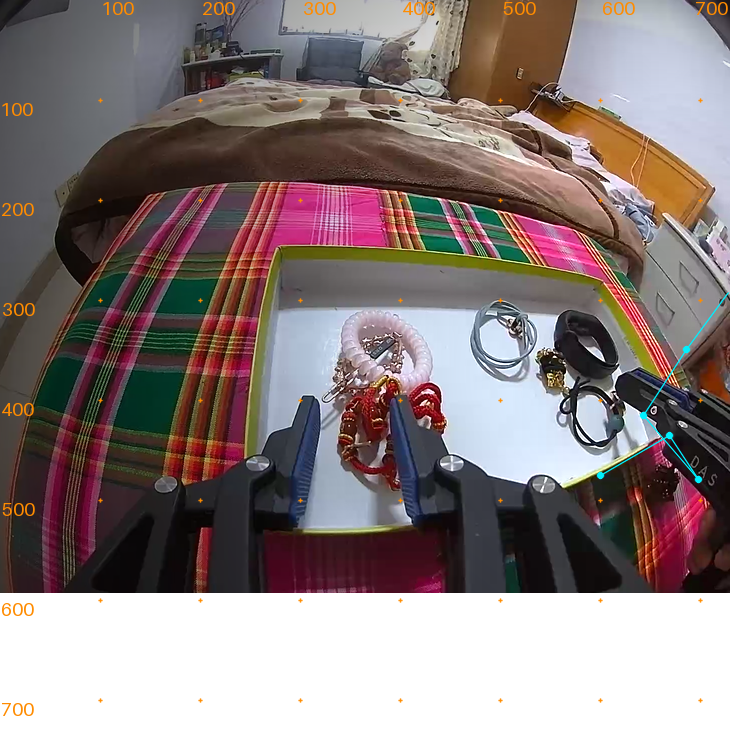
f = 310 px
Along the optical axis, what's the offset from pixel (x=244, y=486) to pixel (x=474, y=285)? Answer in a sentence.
Relative to the camera, pixel (x=474, y=285) is deeper than pixel (x=244, y=486) by 14.9 cm.

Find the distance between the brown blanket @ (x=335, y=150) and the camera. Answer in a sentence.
The camera's distance to the brown blanket @ (x=335, y=150) comes out to 58.6 cm.

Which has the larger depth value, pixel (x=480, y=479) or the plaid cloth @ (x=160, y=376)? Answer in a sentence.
Ranking pixel (x=480, y=479) and the plaid cloth @ (x=160, y=376) by depth, the farther comes out as the plaid cloth @ (x=160, y=376).

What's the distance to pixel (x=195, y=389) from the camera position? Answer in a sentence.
Measured from the camera, pixel (x=195, y=389) is 13.7 cm away.

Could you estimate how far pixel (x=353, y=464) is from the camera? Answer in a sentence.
Seen from the camera, pixel (x=353, y=464) lies at a depth of 12.1 cm.

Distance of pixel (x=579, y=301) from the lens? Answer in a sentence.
From the lens, pixel (x=579, y=301) is about 23.1 cm away.

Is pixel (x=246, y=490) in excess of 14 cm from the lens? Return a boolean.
false

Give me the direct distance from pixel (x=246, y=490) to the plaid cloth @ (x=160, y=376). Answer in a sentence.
Measured point to point, pixel (x=246, y=490) and the plaid cloth @ (x=160, y=376) are 11.3 cm apart.

